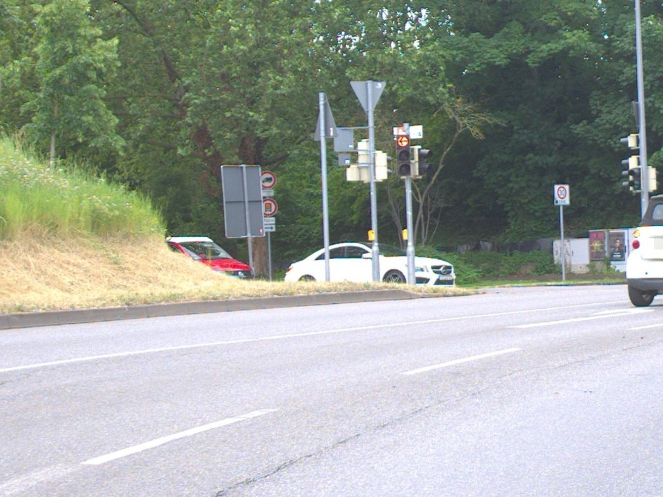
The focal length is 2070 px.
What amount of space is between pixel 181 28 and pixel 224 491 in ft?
185

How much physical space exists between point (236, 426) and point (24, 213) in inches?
718

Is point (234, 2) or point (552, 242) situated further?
point (552, 242)

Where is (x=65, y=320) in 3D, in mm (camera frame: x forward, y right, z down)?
(24807, -3162, 850)

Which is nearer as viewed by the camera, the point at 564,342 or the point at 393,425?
the point at 393,425

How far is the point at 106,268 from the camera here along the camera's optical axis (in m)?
32.1

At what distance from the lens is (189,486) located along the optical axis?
1090 centimetres

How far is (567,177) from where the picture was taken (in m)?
68.3

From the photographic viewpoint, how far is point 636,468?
463 inches

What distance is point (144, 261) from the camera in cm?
3343

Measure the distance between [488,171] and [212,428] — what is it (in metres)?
60.2

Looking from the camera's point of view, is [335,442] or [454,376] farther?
[454,376]

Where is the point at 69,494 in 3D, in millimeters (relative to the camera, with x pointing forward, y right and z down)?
(10710, -1338, 1251)

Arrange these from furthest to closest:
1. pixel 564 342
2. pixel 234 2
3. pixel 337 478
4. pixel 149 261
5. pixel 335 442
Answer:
pixel 234 2, pixel 149 261, pixel 564 342, pixel 335 442, pixel 337 478

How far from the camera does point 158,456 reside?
12104 millimetres

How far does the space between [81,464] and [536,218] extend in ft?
192

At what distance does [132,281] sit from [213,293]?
8.93 ft

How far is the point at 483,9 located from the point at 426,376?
51.4m

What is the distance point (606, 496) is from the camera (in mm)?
10500

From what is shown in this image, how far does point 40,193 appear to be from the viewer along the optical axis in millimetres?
32579

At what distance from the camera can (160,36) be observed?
6876cm

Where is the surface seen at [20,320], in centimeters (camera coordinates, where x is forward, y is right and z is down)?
(2394, -356, 82)

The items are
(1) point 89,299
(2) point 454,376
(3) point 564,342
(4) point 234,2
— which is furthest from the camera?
(4) point 234,2
